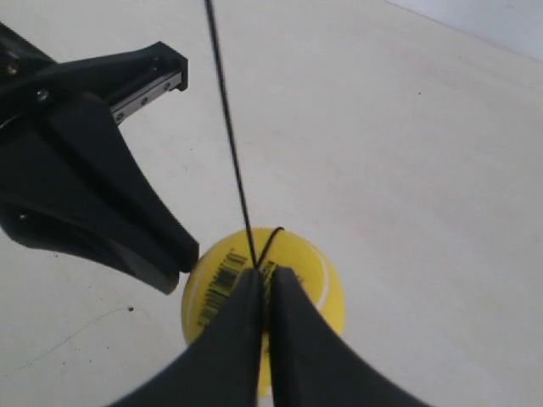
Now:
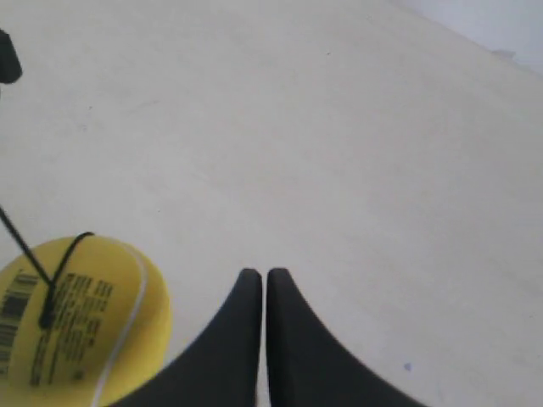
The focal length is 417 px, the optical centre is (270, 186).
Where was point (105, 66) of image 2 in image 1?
[204, 111]
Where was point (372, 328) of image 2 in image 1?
[485, 391]
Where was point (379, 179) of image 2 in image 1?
[484, 223]
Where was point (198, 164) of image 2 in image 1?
[290, 204]
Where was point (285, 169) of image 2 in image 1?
[379, 210]
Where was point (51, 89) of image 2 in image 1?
[156, 133]
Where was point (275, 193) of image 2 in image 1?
[369, 236]
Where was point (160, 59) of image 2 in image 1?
[253, 103]
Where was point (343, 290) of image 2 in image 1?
[449, 345]
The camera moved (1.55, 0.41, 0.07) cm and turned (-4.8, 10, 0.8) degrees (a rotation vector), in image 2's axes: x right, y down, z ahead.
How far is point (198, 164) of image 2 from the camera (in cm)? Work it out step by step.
In image 1: (290, 204)
Lens distortion: small
Corrected for the turn = (290, 204) rotated by (4.8, -10, -0.8) degrees = (217, 169)
Parallax in x = 217 - 198 = 19 px
Pixels from centre = 217 - 270 = -53 px
Depth = (focal length × move right - pixels from centre × move ahead) / parallax = (417 × 1.55 - (-53) × 0.07) / 19 = (646.35 - (-3.71)) / 19 = 650.06 / 19 = 34.2 cm
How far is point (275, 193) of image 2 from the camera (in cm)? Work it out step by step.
In image 1: (369, 236)
Lens distortion: small
Corrected for the turn = (369, 236) rotated by (4.8, -10, -0.8) degrees = (294, 199)
Parallax in x = 294 - 275 = 19 px
Pixels from centre = 294 - 270 = 24 px
Depth = (focal length × move right - pixels from centre × move ahead) / parallax = (417 × 1.55 - 24 × 0.07) / 19 = (646.35 - 1.68) / 19 = 644.67 / 19 = 33.9 cm
